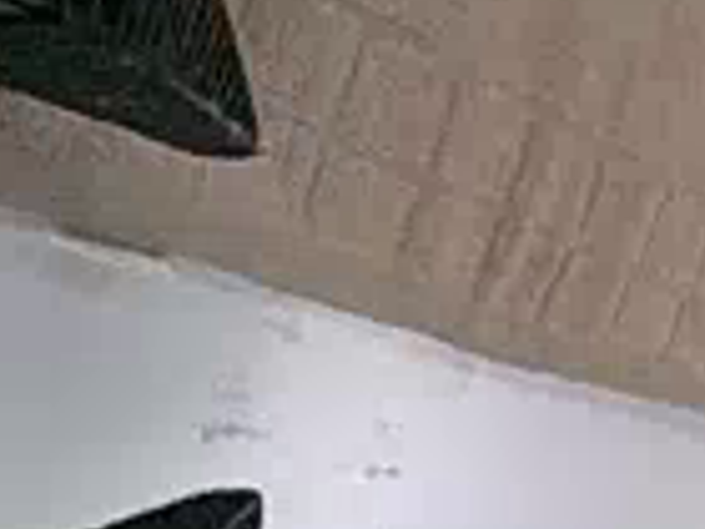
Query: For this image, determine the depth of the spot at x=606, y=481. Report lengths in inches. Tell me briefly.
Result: In camera coordinates, the spot at x=606, y=481 has a depth of 14.3in.
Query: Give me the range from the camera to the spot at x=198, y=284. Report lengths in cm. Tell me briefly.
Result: The spot at x=198, y=284 is at a depth of 27.0cm.
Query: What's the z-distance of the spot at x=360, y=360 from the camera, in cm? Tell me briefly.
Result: Along the camera's viewing axis, the spot at x=360, y=360 is 29.9cm out.
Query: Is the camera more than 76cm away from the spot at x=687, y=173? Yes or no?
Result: no
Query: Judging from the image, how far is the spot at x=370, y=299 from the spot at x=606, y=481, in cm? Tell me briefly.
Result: From the spot at x=370, y=299 to the spot at x=606, y=481 it is 12.5cm.
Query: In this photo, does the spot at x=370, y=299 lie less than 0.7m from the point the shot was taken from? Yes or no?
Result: yes
